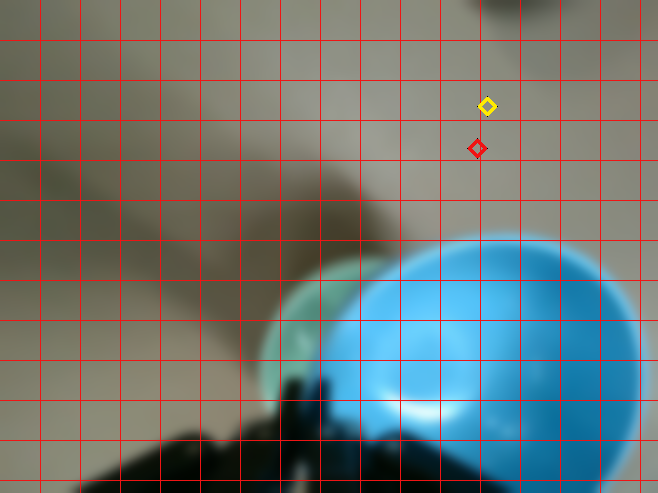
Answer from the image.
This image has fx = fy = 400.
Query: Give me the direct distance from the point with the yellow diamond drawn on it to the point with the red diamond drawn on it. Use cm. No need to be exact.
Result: 3 cm.
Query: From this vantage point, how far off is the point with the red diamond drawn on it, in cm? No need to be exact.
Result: 26 cm.
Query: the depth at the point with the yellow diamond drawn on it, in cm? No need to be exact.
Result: 25 cm.
